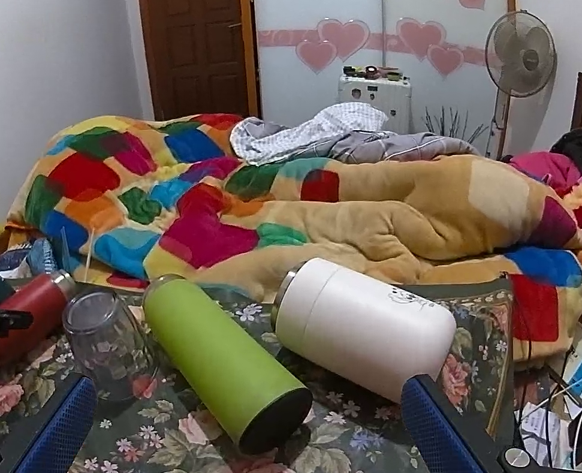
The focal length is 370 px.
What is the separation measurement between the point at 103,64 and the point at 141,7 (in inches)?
25.16

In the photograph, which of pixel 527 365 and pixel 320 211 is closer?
pixel 527 365

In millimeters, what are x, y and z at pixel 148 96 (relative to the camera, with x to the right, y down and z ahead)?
(-1109, -1161, 2706)

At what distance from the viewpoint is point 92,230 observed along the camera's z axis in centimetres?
65.0

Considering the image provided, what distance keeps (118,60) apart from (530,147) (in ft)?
9.003

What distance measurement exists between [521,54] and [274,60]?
1.333 meters

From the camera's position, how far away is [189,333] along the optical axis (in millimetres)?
281

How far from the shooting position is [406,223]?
62.6cm

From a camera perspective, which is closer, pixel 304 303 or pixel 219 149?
pixel 304 303

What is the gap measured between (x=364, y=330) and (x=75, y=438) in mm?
213

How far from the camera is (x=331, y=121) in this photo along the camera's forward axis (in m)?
0.995

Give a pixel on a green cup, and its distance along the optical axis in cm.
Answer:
(226, 358), 25.5 cm

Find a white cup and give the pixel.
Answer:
[364, 330]

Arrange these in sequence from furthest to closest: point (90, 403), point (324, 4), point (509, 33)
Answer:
point (324, 4)
point (509, 33)
point (90, 403)

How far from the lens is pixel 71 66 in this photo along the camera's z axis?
5.784 ft

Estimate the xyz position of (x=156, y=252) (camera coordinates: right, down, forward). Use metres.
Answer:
(-0.225, 0.024, 0.597)

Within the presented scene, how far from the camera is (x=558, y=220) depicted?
1.910ft

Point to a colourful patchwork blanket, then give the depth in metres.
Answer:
[256,216], 0.720 metres

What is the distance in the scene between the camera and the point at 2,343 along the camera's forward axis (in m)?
0.284

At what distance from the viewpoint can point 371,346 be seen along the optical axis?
0.256 m
